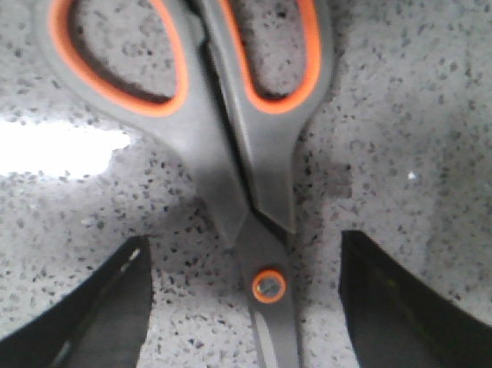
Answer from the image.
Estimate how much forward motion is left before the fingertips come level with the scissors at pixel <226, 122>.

around 2.5 centimeters

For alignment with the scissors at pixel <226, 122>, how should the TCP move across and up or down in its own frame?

left: 0.6 centimeters; up: 3.3 centimeters

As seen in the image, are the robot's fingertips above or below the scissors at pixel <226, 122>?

below

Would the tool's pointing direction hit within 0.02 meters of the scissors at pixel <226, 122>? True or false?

false

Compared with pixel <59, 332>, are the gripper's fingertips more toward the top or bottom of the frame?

top

